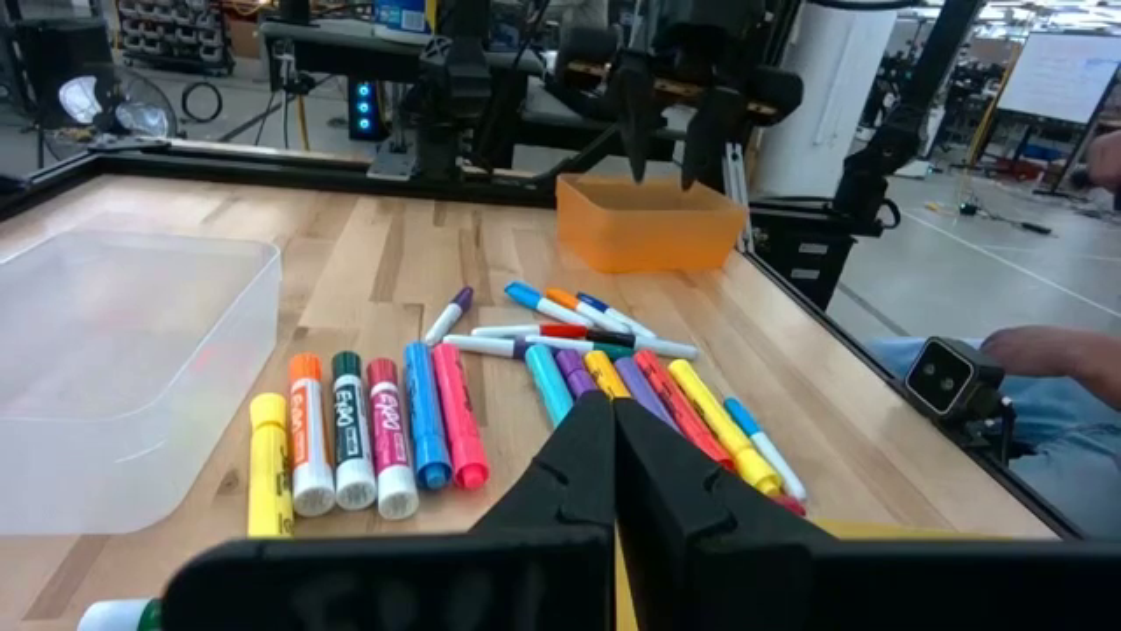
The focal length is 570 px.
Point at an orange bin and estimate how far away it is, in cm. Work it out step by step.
Pixel: (648, 226)
Edge pixels: (557, 221), (739, 231)
Span in the image = √((739 - 557)² + (231 - 221)²) = 182 px
Physical span ≈ 20.1 cm
Distance from the camera = focal length · physical span / span in the image = 570 · 20.1 / 182 = 63.0 cm
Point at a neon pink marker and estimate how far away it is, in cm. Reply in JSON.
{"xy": [461, 428], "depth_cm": 31.1}
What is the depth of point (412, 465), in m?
0.30
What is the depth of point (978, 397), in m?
0.39
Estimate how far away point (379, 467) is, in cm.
28.3
